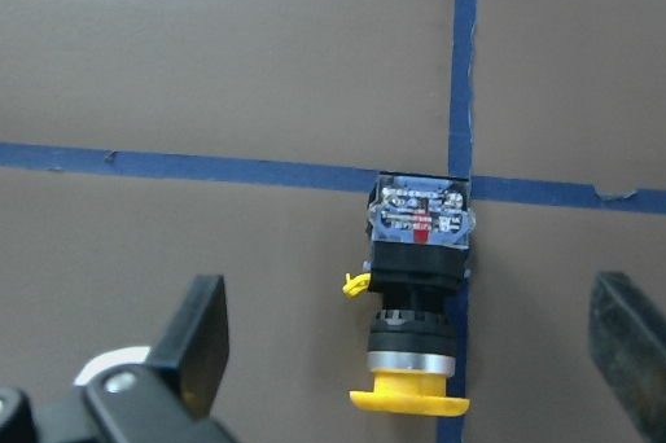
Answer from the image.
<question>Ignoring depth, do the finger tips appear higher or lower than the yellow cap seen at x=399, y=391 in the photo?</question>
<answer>higher</answer>
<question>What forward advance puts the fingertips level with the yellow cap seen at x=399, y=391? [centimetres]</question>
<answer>2.2</answer>
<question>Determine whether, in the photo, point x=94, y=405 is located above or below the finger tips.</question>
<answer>below</answer>
